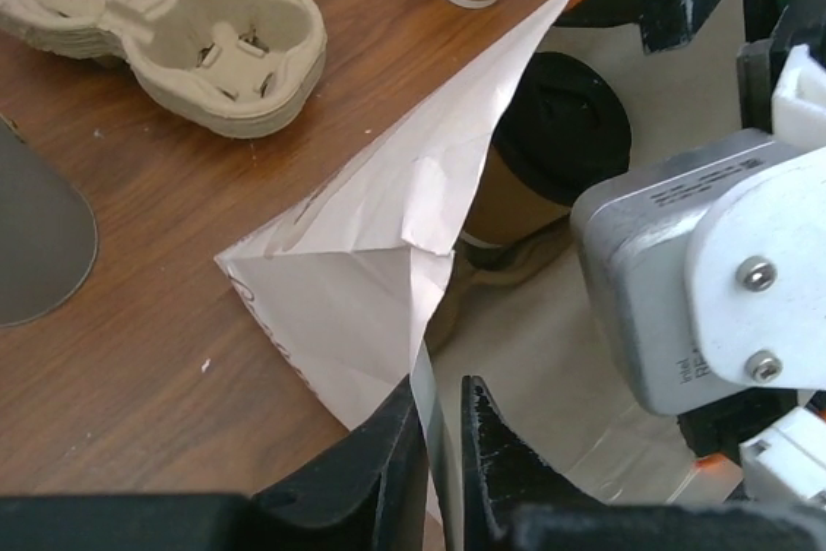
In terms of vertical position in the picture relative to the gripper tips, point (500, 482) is further down.
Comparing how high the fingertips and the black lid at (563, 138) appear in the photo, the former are lower.
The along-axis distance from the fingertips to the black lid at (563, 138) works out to 18 centimeters.
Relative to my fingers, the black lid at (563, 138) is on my right.
